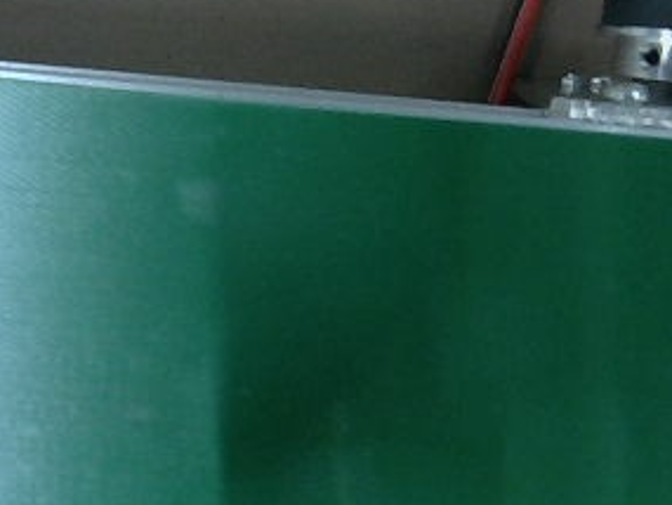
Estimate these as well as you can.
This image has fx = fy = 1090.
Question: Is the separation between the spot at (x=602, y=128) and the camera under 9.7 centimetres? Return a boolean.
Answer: false

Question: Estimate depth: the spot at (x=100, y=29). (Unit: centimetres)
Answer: 22.3

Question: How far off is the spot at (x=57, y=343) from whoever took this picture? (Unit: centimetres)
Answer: 16.8

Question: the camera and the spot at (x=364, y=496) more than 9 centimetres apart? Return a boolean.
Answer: true

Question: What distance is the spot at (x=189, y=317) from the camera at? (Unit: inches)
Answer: 6.6

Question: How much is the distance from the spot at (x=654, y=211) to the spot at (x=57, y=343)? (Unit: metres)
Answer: 0.092

